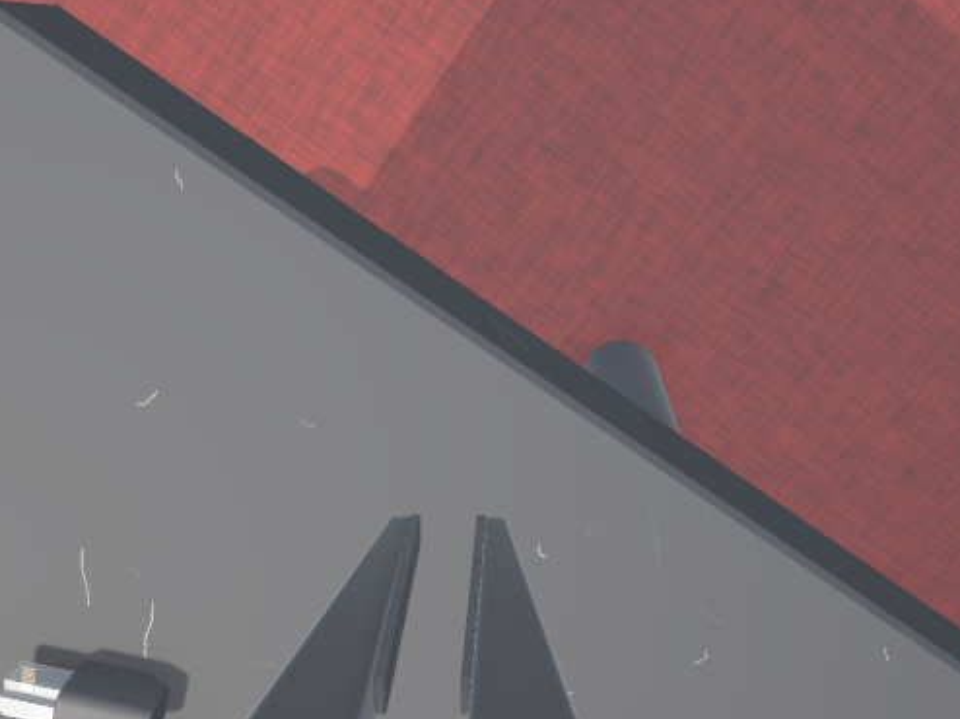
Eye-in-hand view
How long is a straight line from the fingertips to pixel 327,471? 90 mm
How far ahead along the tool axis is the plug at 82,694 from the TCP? 62 mm
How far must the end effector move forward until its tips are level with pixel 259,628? 74 mm
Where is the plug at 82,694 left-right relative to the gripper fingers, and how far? left by 103 mm
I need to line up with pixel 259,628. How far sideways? left by 60 mm
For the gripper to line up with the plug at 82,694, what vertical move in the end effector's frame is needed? down by 91 mm
